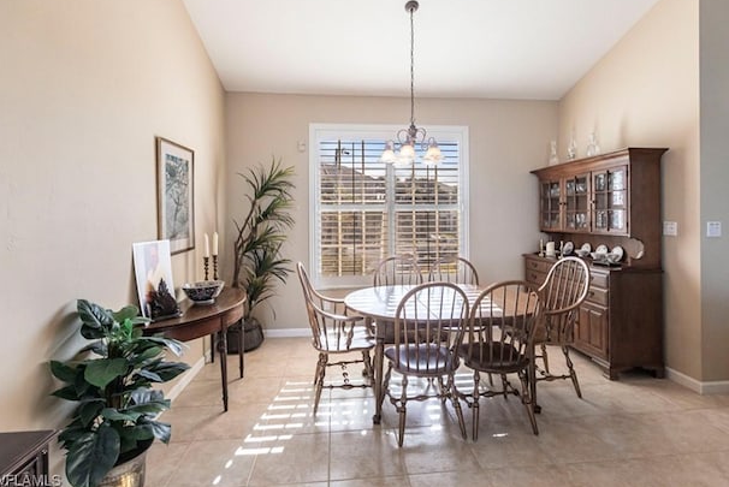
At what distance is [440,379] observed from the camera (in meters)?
2.46

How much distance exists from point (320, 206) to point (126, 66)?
239 cm

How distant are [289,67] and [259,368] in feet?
9.58

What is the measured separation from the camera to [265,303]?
4.29m

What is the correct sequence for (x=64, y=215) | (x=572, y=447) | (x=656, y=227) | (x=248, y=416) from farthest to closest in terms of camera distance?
(x=656, y=227) > (x=248, y=416) > (x=572, y=447) > (x=64, y=215)

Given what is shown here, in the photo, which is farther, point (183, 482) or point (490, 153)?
point (490, 153)

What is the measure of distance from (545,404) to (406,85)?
10.8ft

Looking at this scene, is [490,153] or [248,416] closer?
[248,416]

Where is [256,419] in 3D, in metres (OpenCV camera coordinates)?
(-0.72, 1.17, 2.54)

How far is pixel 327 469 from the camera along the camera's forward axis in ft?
6.64

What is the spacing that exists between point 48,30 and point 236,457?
2.23 m

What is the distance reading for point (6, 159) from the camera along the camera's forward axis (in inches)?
52.7

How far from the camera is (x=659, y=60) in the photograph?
10.1 ft

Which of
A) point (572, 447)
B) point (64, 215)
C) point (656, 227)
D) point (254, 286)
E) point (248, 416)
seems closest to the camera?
point (64, 215)

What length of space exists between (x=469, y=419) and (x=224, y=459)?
5.02 feet

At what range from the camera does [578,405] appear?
2.68 metres

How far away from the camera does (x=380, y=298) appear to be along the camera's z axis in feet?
9.29

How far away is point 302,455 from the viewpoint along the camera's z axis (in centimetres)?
215

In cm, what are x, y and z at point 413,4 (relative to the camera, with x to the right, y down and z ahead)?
(39, -190, 298)

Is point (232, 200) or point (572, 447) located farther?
point (232, 200)

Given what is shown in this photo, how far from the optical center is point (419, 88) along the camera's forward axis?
4.18m

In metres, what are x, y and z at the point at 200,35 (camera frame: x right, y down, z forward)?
(-1.47, -1.86, 3.35)

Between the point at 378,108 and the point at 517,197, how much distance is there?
1949mm
